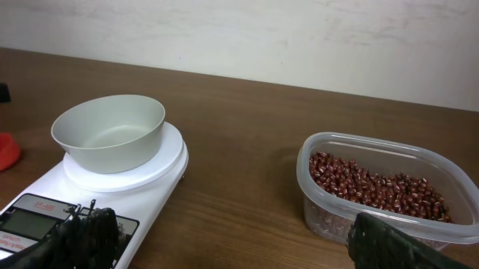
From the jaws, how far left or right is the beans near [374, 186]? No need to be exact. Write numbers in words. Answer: Fourteen centimetres right
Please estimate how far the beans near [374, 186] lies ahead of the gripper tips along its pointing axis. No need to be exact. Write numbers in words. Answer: Fourteen centimetres
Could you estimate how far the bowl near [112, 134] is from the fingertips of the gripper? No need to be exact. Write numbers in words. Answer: Twenty-nine centimetres
